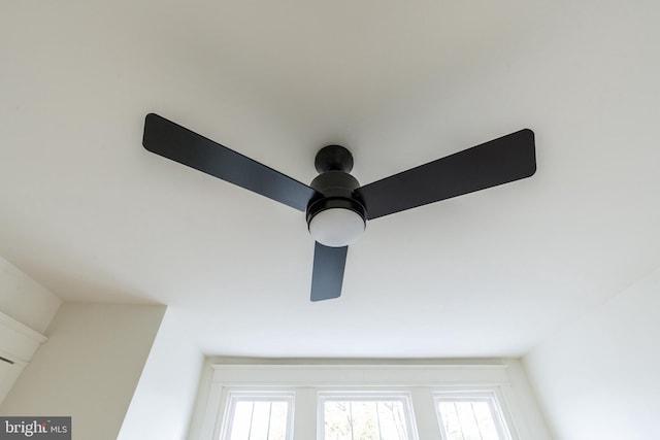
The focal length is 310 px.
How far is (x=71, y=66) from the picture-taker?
3.13 feet

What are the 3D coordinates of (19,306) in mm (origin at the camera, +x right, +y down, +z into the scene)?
(-1771, 493, 1766)

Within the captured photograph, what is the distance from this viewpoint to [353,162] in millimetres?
1170

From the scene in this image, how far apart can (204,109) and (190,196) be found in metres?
0.42

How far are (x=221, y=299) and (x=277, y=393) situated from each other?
3.92ft

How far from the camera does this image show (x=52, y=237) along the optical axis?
1.52 meters

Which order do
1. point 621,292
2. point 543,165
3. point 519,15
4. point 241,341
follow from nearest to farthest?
point 519,15
point 543,165
point 621,292
point 241,341

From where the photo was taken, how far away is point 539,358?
2.59 metres

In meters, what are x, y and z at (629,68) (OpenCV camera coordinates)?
(0.92, -0.47, 0.96)

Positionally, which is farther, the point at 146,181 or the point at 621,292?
the point at 621,292

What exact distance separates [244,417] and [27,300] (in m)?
1.73

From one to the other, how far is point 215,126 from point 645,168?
1.66 m

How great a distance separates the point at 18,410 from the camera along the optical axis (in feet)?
5.41

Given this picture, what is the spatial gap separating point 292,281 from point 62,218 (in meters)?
1.14

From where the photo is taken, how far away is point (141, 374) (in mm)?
1763

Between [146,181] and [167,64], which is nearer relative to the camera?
[167,64]

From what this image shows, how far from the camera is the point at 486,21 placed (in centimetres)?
85

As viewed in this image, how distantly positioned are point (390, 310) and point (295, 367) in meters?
1.14

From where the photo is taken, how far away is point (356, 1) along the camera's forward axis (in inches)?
32.3

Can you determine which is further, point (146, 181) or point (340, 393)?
point (340, 393)

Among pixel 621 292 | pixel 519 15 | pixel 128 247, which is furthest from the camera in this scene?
pixel 621 292

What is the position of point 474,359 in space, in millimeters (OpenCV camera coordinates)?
(1328, 1276, 2842)

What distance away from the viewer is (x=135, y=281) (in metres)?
1.80
